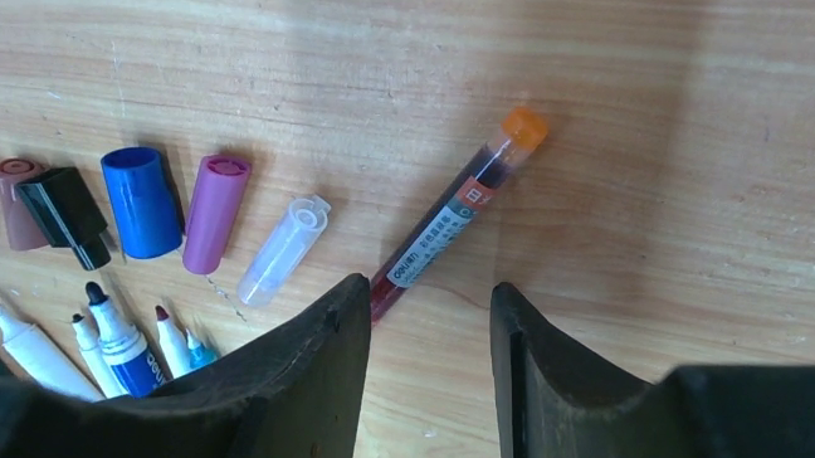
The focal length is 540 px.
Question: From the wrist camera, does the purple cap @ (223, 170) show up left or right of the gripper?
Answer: Left.

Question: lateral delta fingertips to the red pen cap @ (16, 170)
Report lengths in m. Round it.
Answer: 0.13 meters to the left.

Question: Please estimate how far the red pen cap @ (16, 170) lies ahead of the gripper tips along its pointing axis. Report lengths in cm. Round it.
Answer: About 4 centimeters.

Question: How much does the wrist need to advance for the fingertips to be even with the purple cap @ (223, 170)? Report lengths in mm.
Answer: About 21 millimeters.

